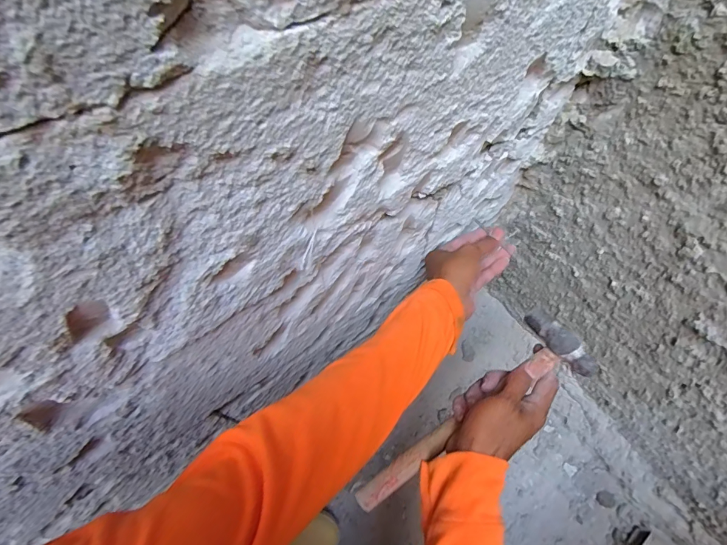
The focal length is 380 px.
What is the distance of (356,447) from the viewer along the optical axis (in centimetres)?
33.5

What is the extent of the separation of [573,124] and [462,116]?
0.193 m

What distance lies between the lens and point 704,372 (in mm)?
441

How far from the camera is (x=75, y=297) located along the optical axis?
0.634 ft

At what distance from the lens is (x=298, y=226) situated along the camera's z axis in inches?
10.72

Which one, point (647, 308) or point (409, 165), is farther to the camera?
point (647, 308)

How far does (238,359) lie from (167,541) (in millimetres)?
178

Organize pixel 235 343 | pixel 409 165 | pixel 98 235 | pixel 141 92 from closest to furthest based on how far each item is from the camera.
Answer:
1. pixel 141 92
2. pixel 98 235
3. pixel 409 165
4. pixel 235 343

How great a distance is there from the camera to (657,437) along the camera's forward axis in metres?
0.561

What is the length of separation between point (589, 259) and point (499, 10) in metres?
0.364

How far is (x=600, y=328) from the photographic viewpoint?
543 millimetres

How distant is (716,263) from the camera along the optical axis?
0.366 meters

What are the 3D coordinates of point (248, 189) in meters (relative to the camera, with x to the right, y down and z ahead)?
(-0.064, -0.046, 0.213)

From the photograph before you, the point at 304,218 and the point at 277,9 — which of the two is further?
the point at 304,218

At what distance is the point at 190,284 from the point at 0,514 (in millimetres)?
285

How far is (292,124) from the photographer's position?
0.642 ft

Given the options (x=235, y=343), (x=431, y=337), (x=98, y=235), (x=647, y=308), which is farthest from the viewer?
(x=647, y=308)

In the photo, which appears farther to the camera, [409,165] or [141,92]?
[409,165]

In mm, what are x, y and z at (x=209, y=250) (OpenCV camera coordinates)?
(-94, -13, 234)

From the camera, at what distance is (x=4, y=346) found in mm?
189

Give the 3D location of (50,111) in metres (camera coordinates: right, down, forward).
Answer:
(-0.105, -0.054, 0.128)

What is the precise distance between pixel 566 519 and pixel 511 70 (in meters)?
0.726

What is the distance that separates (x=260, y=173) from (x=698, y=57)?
347 millimetres
